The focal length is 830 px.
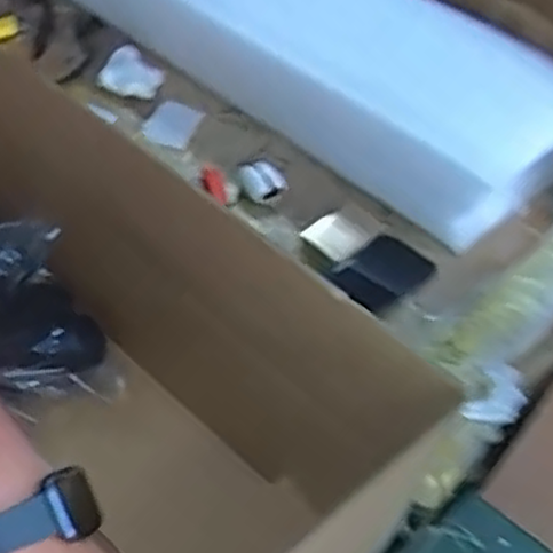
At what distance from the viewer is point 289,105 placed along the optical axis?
1.11m

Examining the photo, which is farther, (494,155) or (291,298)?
(494,155)

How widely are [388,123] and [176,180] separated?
10.84 inches

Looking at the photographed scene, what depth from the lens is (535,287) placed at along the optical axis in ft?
3.10

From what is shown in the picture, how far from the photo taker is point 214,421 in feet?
3.34

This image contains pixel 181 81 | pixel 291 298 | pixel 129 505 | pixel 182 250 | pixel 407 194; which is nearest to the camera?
pixel 129 505

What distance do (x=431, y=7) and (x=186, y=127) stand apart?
327 mm

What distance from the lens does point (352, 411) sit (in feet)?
2.68

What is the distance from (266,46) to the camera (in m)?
1.10

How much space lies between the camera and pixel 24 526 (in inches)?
15.79

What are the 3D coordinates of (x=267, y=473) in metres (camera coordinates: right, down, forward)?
(-0.010, 0.234, 0.978)

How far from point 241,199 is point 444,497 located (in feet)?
1.40

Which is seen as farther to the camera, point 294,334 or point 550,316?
point 550,316

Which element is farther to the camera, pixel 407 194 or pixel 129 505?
pixel 407 194

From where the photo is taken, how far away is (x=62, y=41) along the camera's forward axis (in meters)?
1.22

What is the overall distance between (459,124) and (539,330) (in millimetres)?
310

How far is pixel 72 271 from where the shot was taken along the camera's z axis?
3.471 feet

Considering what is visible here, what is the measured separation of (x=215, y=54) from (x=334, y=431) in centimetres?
58.0

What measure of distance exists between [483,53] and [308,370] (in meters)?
0.45

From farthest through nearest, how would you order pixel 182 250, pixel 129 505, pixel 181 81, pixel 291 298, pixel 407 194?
pixel 181 81 → pixel 407 194 → pixel 182 250 → pixel 291 298 → pixel 129 505

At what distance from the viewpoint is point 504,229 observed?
1.09 metres

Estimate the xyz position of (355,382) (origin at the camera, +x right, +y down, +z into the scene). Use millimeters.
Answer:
(72, 101, 792)

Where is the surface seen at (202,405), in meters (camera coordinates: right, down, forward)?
(-0.092, 0.161, 1.022)
